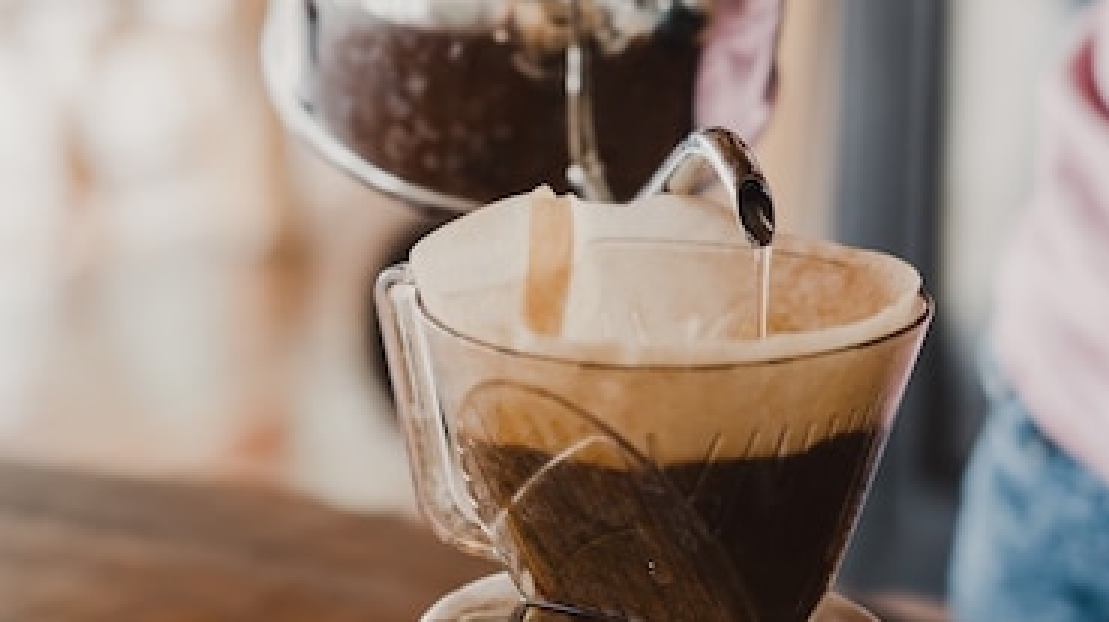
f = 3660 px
Depth reading at the paper coffee filter, in centimeters?
It's about 81 cm away.
